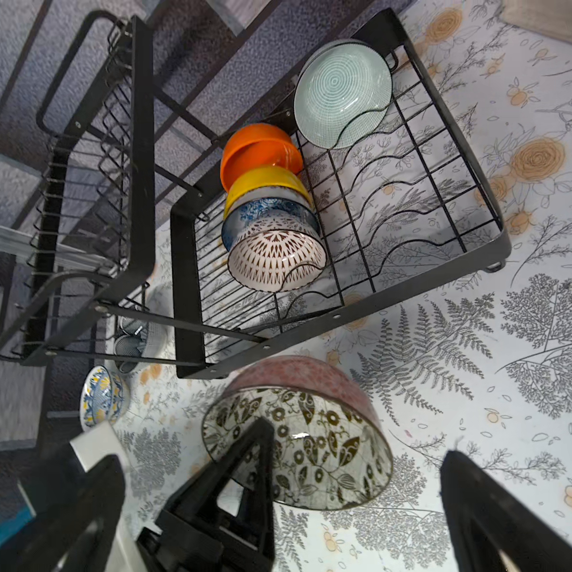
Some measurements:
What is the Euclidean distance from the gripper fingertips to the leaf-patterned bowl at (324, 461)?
18 centimeters.
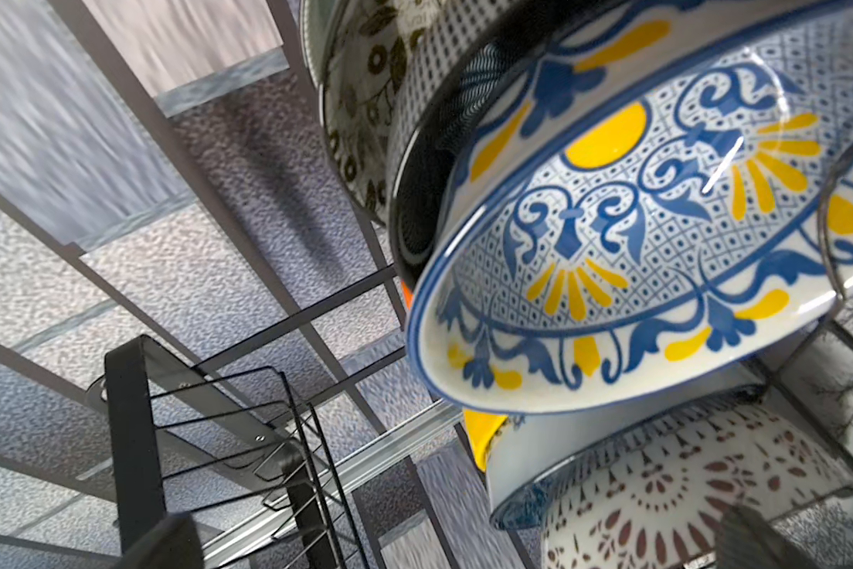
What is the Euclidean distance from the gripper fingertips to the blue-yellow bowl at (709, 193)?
11 centimeters.
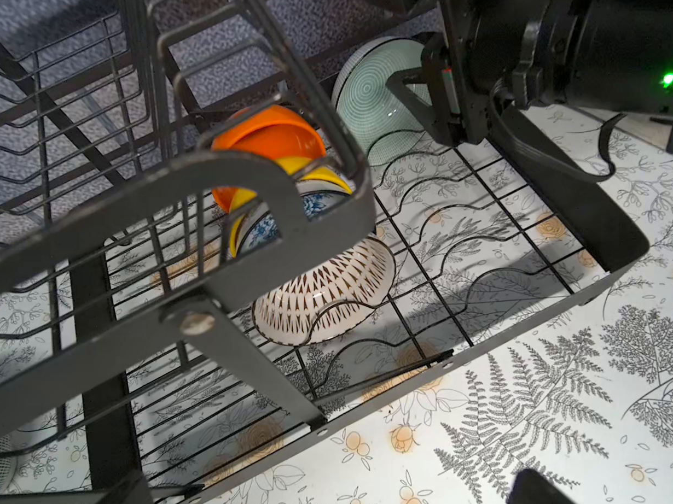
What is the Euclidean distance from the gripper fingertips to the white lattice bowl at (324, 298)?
23 centimeters.
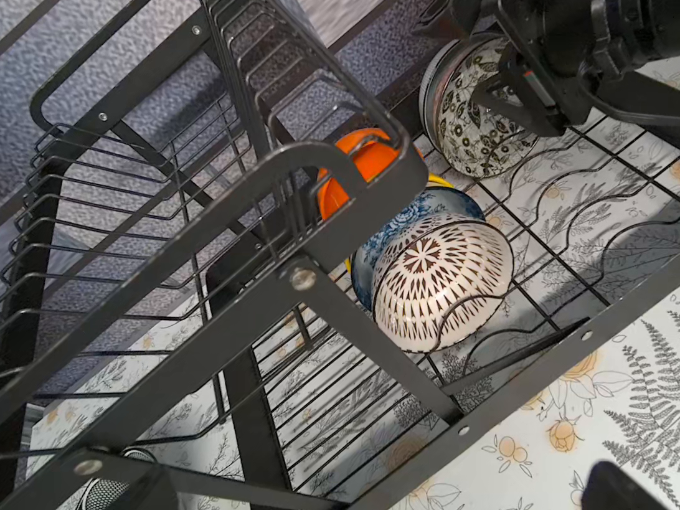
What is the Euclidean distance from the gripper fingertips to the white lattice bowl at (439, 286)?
23 centimeters.
